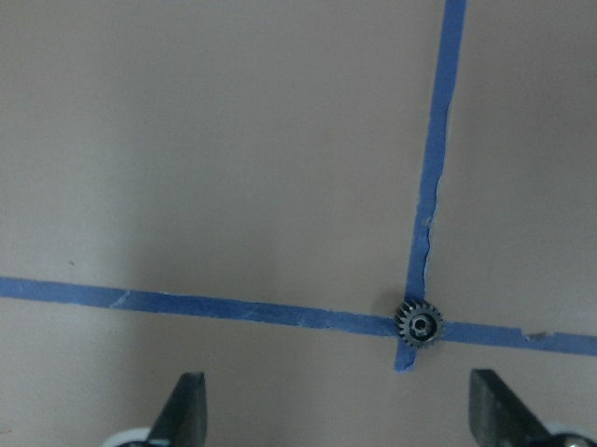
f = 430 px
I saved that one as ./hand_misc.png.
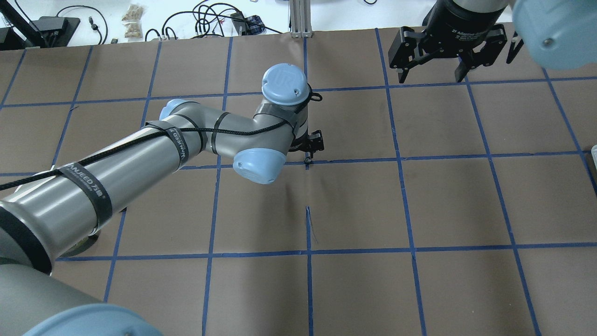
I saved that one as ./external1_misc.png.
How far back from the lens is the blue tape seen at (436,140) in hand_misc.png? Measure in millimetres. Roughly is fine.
Estimated at 205 millimeters.
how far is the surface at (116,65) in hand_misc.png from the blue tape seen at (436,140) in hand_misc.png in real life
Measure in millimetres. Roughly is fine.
Roughly 153 millimeters in a straight line.
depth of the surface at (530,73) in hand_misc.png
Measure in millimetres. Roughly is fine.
Maybe 203 millimeters.
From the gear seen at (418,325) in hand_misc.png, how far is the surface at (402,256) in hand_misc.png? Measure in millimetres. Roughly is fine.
About 34 millimeters apart.
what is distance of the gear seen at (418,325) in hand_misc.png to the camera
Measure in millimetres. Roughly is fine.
206 millimeters.
